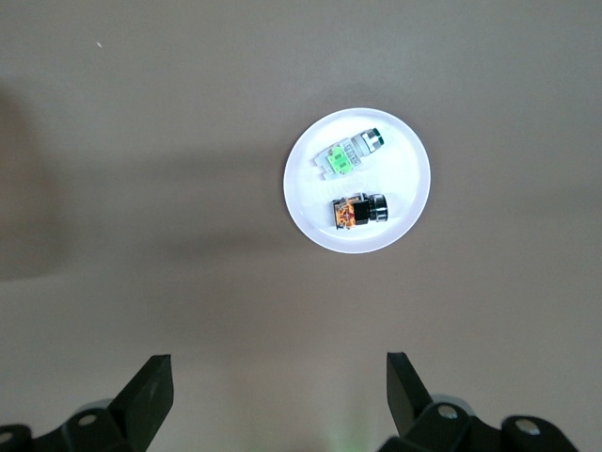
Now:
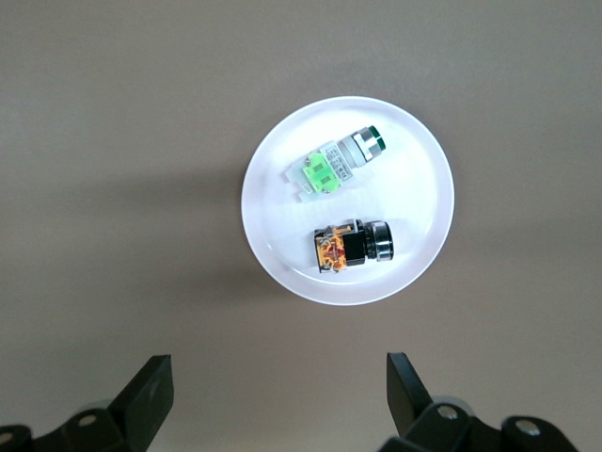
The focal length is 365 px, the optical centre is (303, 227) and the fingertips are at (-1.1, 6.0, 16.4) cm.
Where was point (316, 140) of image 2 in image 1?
[336, 137]
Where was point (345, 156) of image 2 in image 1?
[356, 149]
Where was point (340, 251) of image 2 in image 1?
[351, 214]
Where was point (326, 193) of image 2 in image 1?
[342, 174]
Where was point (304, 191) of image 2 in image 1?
[327, 172]
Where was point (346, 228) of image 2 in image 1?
[355, 198]
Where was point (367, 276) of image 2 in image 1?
[369, 232]
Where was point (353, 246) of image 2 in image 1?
[360, 211]
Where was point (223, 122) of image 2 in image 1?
[271, 123]
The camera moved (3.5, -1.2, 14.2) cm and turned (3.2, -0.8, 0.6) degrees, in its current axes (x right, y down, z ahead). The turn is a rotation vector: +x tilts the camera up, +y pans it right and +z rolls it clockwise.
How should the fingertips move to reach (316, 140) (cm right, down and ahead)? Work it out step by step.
Same point in image 1: (336, 137)
Lens distortion: small
Without the rotation = (336, 137) rotated by (-3.2, 0.8, -0.6) degrees = (340, 158)
Disparity in x = 340 - 316 = 24 px
Pixels from centre = 340 - 303 = 37 px
Depth = (focal length * move right - pixels from centre * move ahead) / disparity = (365 * 3.5 - 37 * 14.2) / 24 = (1277.5 - 525.4) / 24 = 752.1 / 24 = 31.3 cm
Right of the camera = (x - centre x) * depth / focal length = (316 - 303) * 31.3 / 365 = 1.1 cm
Down from the camera = (y - centre y) * depth / focal length = (140 - 227) * 31.3 / 365 = -7.5 cm
Offset = (right, down, depth) - fingertips = (1.1, -7.5, 31.3) - (-1.1, 6.0, 16.4) = (2.2, -13.5, 14.9) cm
Between the fingers? no
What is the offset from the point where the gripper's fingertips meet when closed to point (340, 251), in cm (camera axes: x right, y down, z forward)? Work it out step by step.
Same point in image 1: (351, 214)
Lens distortion: small
Without the rotation = (351, 214) rotated by (-3.2, 0.8, -0.6) degrees = (356, 234)
Disparity in y = 234 - 251 = -17 px
Pixels from centre = 234 - 227 = 7 px
Depth = (focal length * move down - pixels from centre * move ahead) / disparity = (365 * (-1.2) - 7 * 14.2) / (-17) = (-438 - 99.4) / (-17) = -537.4 / (-17) = 31.6 cm
Right of the camera = (x - centre x) * depth / focal length = (340 - 303) * 31.6 / 365 = 3.2 cm
Down from the camera = (y - centre y) * depth / focal length = (251 - 227) * 31.6 / 365 = 2.1 cm
Offset = (right, down, depth) - fingertips = (3.2, 2.1, 31.6) - (-1.1, 6.0, 16.4) = (4.3, -3.9, 15.2) cm
Between the fingers? no
